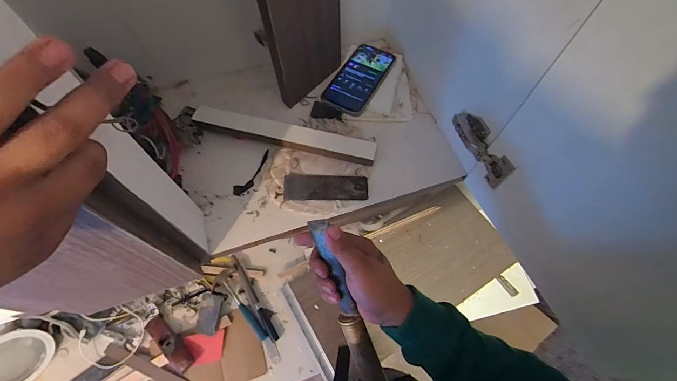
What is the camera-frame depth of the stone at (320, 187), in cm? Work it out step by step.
Edge pixels: (283, 186), (368, 186)
Physical size across the view ≈ 13.6 cm
Size in the image = 368 − 283 = 85 px
Focal length ≈ 310 px
Depth = focal length × physical size ÷ size in the image = 310 × 13.6 ÷ 85 = 49.6 cm
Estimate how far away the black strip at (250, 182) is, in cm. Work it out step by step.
Edge pixels: (269, 152), (232, 192)
Physical size across the view ≈ 9.0 cm
Size in the image = √((269 − 232)² + (192 − 152)²) = 54 px
Depth = focal length × physical size ÷ size in the image = 310 × 9.0 ÷ 54 = 51.7 cm
